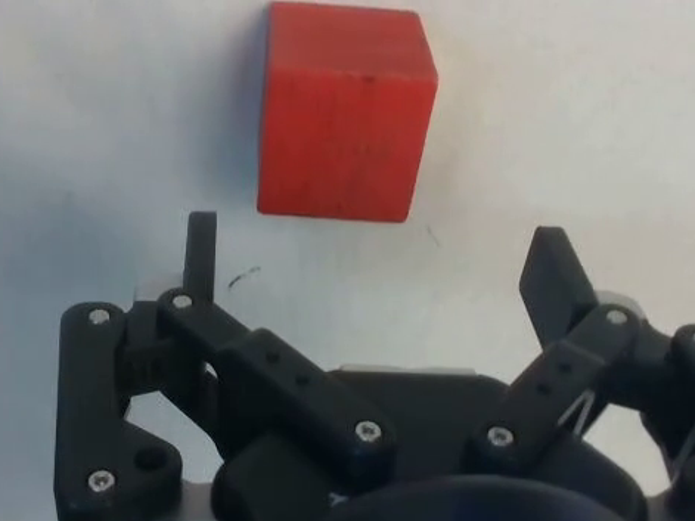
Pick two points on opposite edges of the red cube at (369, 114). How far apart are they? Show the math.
True size ≈ 4.8 cm
Edges: (264, 106), (428, 119)
Size in the image = sqrt((428 - 264)^2 + (119 - 106)^2) = 165 px
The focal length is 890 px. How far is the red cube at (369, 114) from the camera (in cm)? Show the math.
Depth = focal length * true size / size in the image = 890 * 4.8 / 165 = 25.9 cm
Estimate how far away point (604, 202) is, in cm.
34.4
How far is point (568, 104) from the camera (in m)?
0.317
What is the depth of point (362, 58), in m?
0.265
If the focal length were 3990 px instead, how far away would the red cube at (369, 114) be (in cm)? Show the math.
Depth = focal length * true size / size in the image = 3990 * 4.8 / 165 = 116.1 cm
